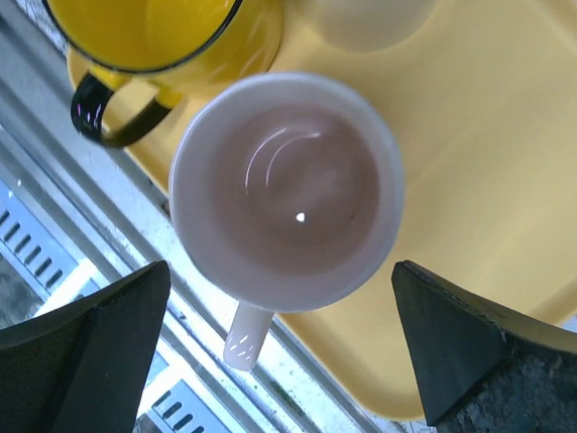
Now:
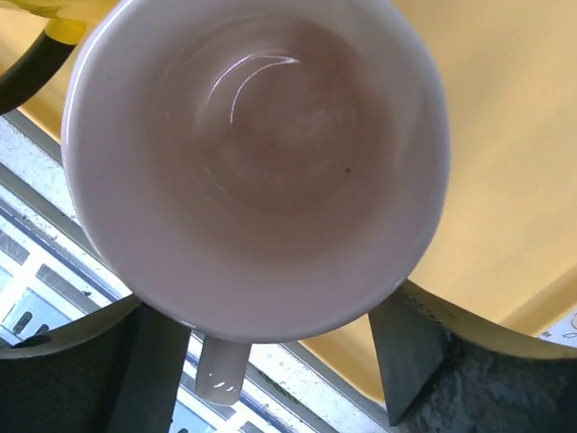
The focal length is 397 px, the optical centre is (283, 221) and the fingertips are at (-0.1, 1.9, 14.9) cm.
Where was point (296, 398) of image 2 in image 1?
[300, 408]
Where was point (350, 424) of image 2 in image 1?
out of view
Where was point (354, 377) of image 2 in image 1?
[355, 390]
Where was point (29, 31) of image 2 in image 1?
[144, 97]
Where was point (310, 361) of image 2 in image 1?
[315, 373]
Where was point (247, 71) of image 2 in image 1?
[283, 139]
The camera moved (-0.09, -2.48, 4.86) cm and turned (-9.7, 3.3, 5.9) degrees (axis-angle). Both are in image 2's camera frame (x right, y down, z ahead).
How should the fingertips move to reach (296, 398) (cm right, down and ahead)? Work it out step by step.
Same point in image 1: (300, 408)
Lens distortion: small
With the camera's turn undone = (300, 408) rotated by (9.7, -3.3, -5.9) degrees = (291, 330)
Shift in y = 330 - 398 = -68 px
Pixels from centre = 330 - 221 = 109 px
Depth = (focal length * move down - pixels from centre * move ahead) / shift = (397 * (-2.48) - 109 * 4.86) / (-68) = (-984.56 - 529.74) / (-68) = -1514.3 / (-68) = 22.3 cm
Right of the camera = (x - centre x) * depth / focal length = (296 - 283) * 22.3 / 397 = 0.7 cm
Down from the camera = (y - centre y) * depth / focal length = (398 - 221) * 22.3 / 397 = 9.9 cm
Offset = (right, down, depth) - fingertips = (0.7, 9.9, 22.3) - (-0.1, 1.9, 14.9) = (0.8, 8.0, 7.4) cm
Is that point where the fingertips would close? no
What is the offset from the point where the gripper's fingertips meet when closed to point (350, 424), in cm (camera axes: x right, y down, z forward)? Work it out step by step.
Same point in image 1: out of view, so can't triangulate
Estimated depth: about 22.0 cm
Right of the camera: about 3.8 cm
Down from the camera: about 11.4 cm
Offset = (right, down, depth) - fingertips = (3.8, 11.4, 22.0) - (-0.1, 1.9, 14.9) = (3.9, 9.5, 7.1) cm
Is that point where the fingertips would close? no
